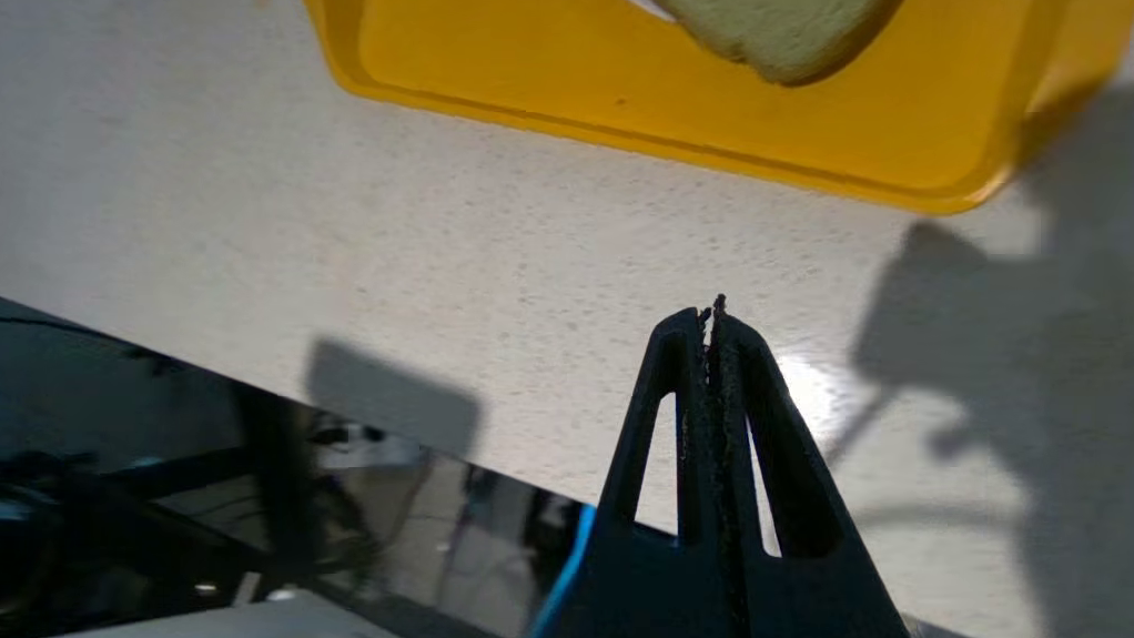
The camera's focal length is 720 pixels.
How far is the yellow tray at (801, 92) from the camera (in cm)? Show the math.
Real size: about 37.7 cm
Edges: (352, 92), (1091, 92)
Size in the image = 1091 - 352 = 739 px
Distance = focal length * real size / size in the image = 720 * 37.7 / 739 = 36.7 cm
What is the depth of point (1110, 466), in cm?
31.5
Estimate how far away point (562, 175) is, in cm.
39.0
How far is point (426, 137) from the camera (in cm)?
41.7
